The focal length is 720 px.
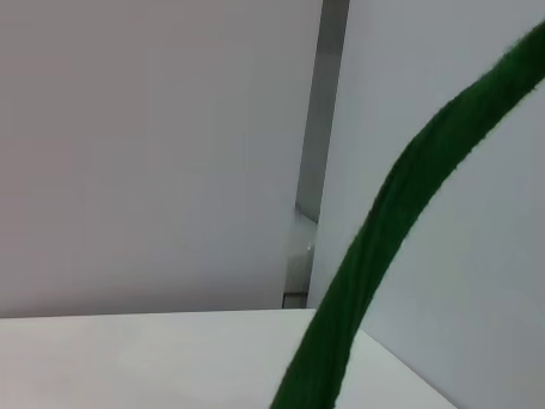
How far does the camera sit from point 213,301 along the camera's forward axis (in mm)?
829

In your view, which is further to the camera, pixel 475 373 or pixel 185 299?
pixel 185 299

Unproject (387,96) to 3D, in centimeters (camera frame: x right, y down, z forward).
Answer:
(11.9, -11.2, 74.8)

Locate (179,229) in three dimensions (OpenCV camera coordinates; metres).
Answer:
(-0.100, 0.027, 0.786)

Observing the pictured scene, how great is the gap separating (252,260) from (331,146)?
16.4cm

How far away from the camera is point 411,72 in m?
0.71

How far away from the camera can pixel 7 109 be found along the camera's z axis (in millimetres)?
677

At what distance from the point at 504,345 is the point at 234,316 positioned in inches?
11.79

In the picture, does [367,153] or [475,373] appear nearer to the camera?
[475,373]

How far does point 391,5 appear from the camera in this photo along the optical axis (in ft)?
2.45

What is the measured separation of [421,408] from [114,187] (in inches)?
14.51

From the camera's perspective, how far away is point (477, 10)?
2.017ft

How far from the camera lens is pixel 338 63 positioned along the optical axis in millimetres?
837

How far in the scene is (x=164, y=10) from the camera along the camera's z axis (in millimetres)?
718

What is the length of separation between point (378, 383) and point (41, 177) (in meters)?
0.37

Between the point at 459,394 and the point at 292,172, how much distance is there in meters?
0.33

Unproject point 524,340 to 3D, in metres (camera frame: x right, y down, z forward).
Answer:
(0.193, 0.104, 0.546)

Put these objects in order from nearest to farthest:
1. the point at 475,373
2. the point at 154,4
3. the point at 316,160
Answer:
the point at 475,373
the point at 154,4
the point at 316,160

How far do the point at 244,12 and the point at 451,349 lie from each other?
1.298 feet

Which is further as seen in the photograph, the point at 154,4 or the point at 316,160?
the point at 316,160

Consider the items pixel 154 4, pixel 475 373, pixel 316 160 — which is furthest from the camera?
pixel 316 160

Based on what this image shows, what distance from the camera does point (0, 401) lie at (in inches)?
21.66

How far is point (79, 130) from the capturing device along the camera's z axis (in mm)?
711
